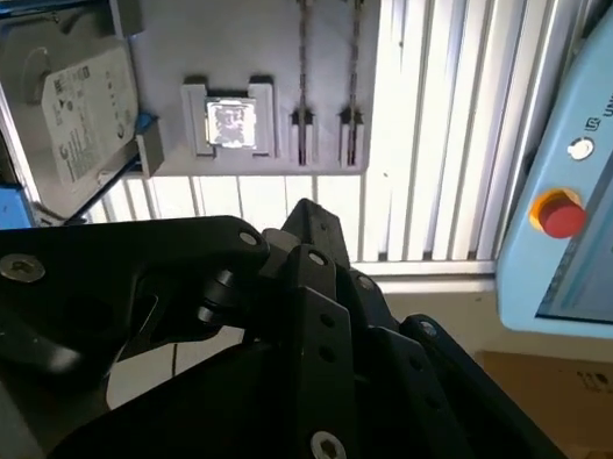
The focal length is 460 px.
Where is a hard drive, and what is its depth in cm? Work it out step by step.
Position in the image: (43, 78)
Endpoints: (19, 14), (91, 199)
Apparent size = √((91 − 19)² + (199 − 14)²) = 199 px
Physical size ≈ 10.0 cm
Distance from the camera = focal length × physical size / apparent size = 460 × 10.0 / 199 = 23.1 cm
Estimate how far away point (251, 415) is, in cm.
7.2
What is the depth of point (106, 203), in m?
0.393
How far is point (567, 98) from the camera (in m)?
0.307
